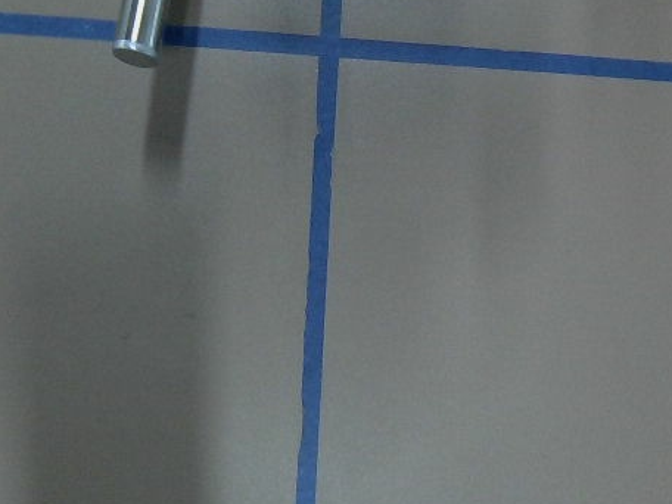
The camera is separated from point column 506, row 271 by 0.346 m.
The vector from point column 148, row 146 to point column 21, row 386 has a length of 0.133 m.
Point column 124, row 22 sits 0.288 m from the camera.
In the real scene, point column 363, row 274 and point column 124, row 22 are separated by 0.155 m, point to point.
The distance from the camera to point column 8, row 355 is 0.341 m.
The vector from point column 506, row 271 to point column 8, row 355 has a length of 0.251 m.
